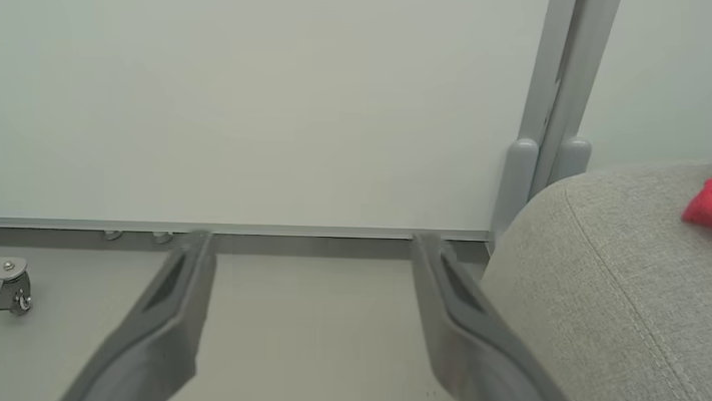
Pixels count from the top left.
(1) Nearer to camera: the spot at pixel (357,130), or the spot at pixel (641,181)?
Solution: the spot at pixel (641,181)
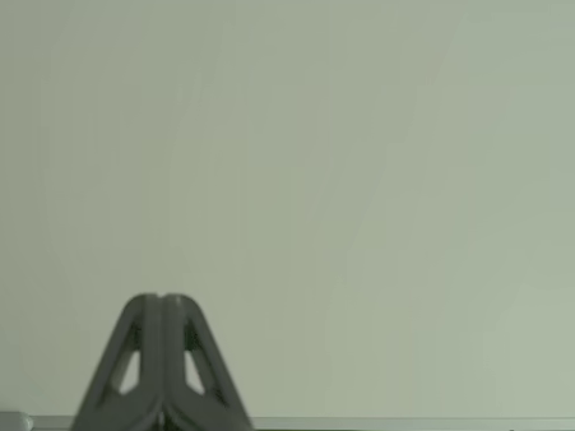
(2) Nearer to camera: the spot at pixel (156,26), or the spot at pixel (375,288)?
Solution: the spot at pixel (156,26)
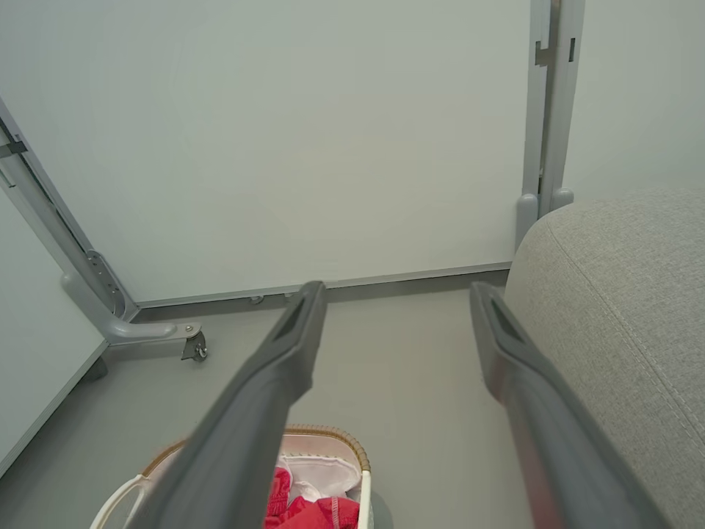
(3) Nearer to camera: the spot at pixel (613,203), or the spot at pixel (213,315)?
Solution: the spot at pixel (613,203)
